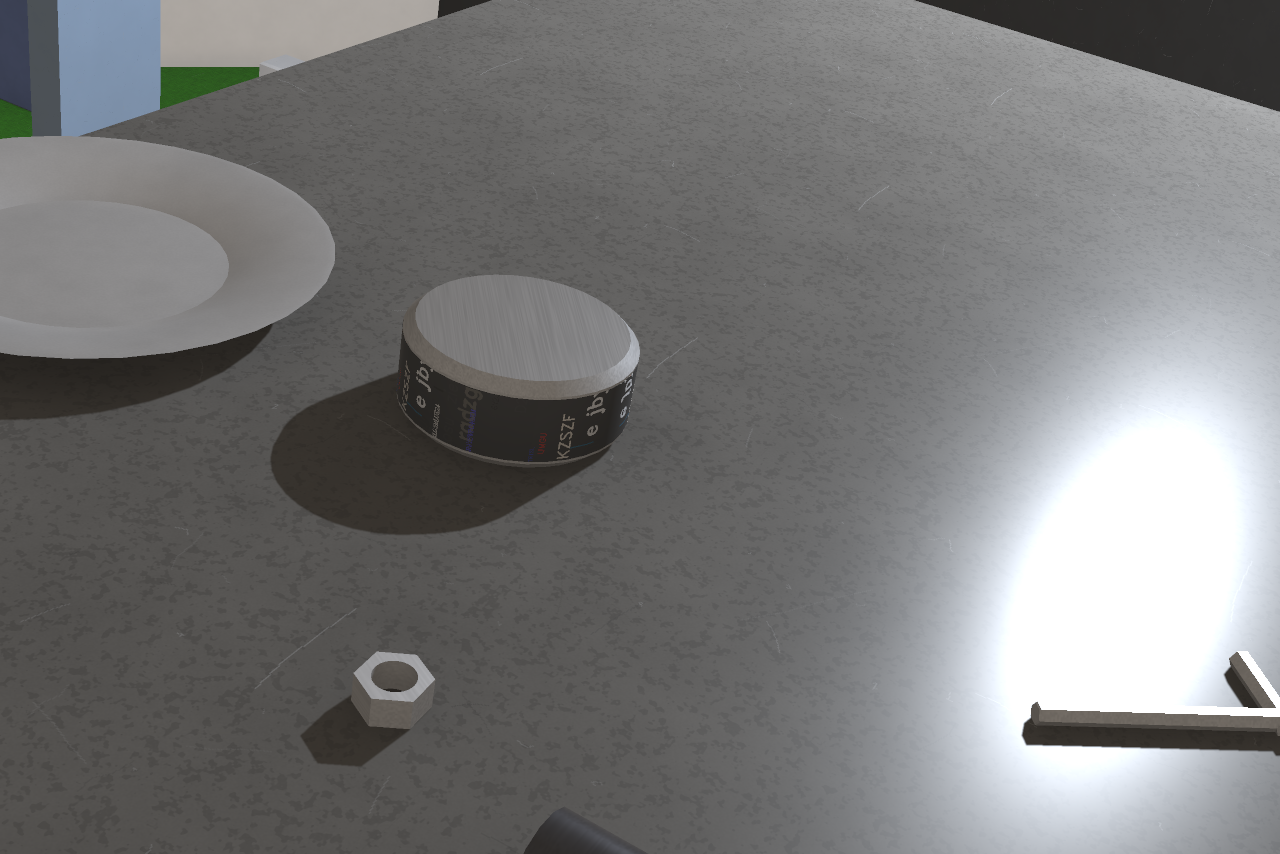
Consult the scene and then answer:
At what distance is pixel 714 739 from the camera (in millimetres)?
441

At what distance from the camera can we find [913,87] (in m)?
0.975

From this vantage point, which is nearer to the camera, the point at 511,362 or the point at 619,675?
the point at 619,675

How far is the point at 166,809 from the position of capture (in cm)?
38.7

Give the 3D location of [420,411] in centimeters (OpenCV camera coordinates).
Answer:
(-7.6, -0.5, 54.1)

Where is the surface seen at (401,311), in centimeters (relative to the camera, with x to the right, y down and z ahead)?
(-9.5, -4.6, 62.2)

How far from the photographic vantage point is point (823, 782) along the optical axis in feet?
1.422

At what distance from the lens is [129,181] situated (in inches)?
25.98

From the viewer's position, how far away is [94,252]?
0.613 metres

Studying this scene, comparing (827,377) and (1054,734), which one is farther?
(827,377)

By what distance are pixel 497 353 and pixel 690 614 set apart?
0.380 ft

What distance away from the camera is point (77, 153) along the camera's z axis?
66.5 centimetres

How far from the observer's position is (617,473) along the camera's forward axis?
54.8 centimetres

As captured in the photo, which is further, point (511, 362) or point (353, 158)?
point (353, 158)

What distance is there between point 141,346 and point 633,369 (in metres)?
0.171

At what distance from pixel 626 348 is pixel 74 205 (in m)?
0.254
